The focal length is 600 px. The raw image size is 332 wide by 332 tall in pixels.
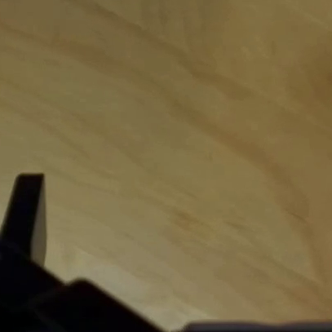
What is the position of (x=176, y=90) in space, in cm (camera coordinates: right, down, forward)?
(0.8, -6.3, 49.7)

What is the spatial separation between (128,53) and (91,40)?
32 mm

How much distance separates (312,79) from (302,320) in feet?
0.729

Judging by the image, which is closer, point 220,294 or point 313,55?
point 313,55

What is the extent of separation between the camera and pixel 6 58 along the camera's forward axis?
0.474 metres

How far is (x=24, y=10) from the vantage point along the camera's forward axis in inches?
18.34

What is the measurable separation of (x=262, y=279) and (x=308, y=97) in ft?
0.543

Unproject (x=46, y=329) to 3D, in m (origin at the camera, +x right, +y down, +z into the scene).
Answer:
(-0.018, 0.024, 0.090)

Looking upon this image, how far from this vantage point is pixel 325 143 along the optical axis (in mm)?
523

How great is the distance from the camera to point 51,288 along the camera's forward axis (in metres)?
0.101

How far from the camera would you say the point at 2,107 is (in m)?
0.485

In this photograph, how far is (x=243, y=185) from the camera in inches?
20.71

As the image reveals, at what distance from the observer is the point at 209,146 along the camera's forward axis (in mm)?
513

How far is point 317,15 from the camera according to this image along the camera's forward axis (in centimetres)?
49.3

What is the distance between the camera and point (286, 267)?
0.551 metres

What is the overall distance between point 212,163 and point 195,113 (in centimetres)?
4.6

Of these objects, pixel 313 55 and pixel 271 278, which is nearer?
pixel 313 55

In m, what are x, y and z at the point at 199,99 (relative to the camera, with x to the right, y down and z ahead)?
(0.027, -0.056, 0.501)

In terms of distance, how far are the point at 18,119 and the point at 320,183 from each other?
0.863 ft

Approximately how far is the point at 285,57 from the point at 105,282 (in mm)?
248
